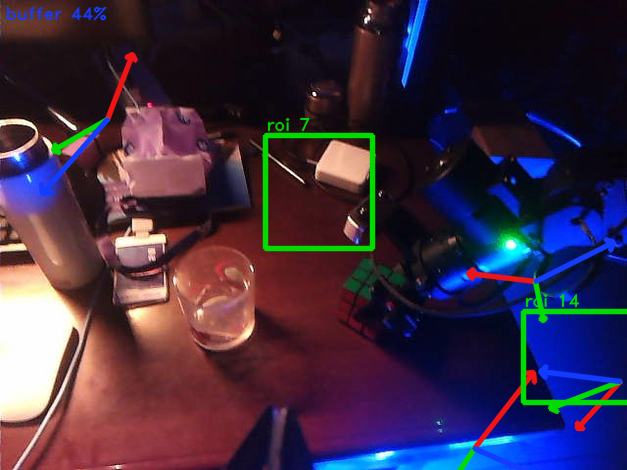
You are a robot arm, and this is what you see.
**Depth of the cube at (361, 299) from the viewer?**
48 centimetres

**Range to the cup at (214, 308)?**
44 centimetres

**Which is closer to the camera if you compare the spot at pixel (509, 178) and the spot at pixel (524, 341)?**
the spot at pixel (509, 178)

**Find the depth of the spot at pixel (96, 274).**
54 centimetres

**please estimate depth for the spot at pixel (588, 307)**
149 centimetres

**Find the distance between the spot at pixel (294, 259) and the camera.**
59 centimetres

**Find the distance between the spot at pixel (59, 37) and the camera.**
65 centimetres

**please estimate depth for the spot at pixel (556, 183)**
34 centimetres

